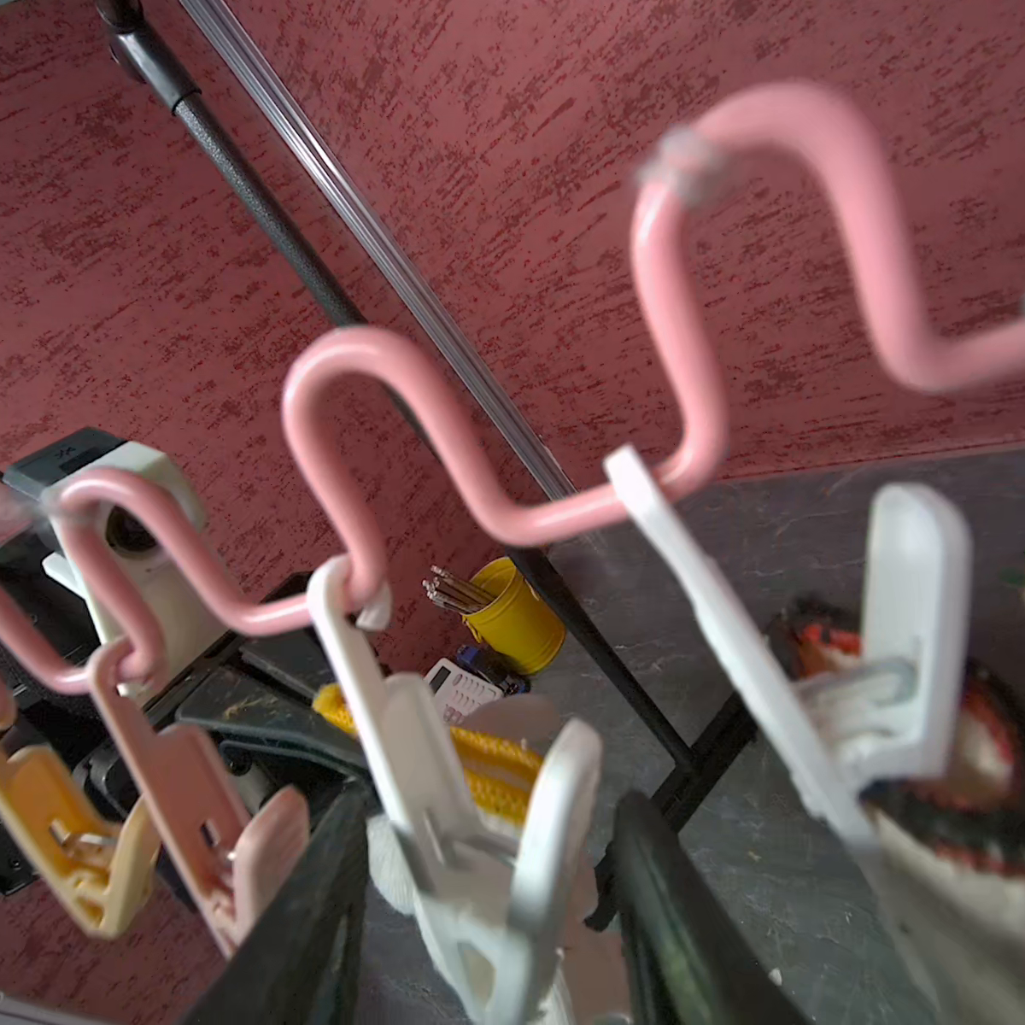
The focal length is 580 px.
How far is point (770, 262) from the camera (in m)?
0.57
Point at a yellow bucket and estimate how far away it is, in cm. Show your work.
Pixel: (518, 628)
Endpoints: (474, 576), (547, 664)
Span in the image = sqrt((547 - 474)^2 + (664 - 576)^2) = 114 px
Real span: about 14.7 cm
Depth = focal length * real span / span in the image = 580 * 14.7 / 114 = 74.8 cm
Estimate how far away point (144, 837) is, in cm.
17.4
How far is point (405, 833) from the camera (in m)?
0.10
